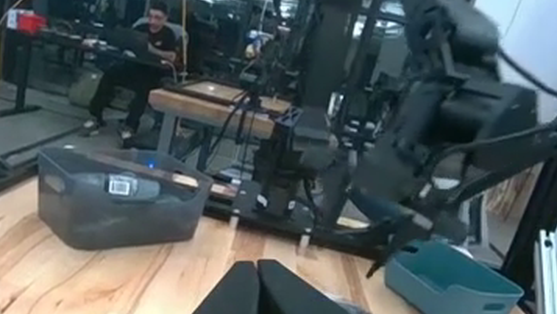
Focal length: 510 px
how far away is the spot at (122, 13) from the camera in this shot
Approximately 377.9 centimeters.
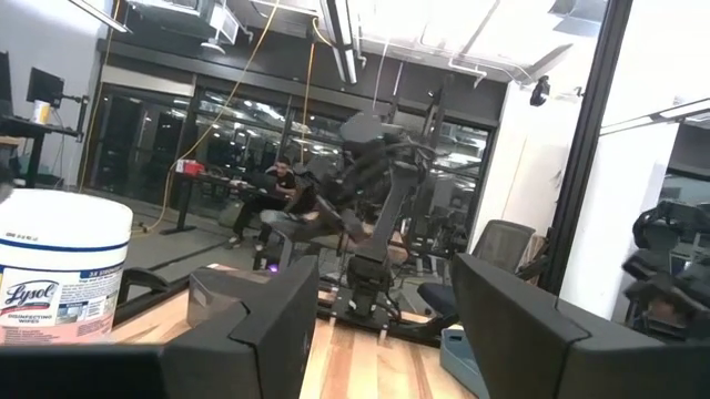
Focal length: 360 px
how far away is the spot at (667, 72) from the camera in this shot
Approximately 297.1 centimeters.
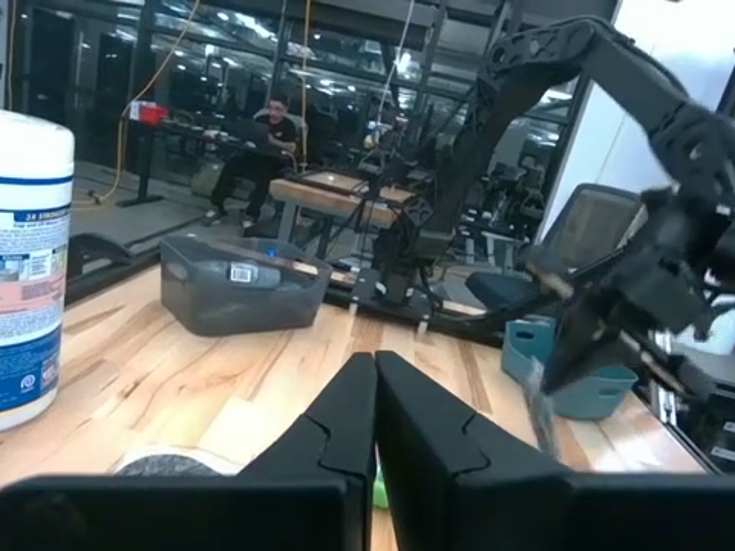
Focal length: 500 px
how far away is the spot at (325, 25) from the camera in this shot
Approximately 370.4 centimeters.
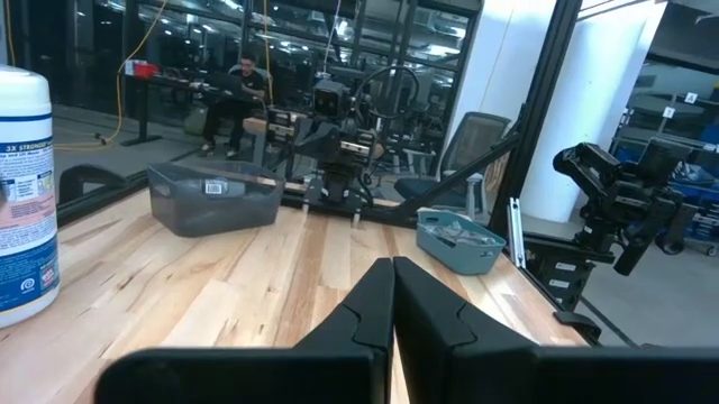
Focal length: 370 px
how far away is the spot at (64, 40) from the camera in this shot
Approximately 335.7 centimeters.
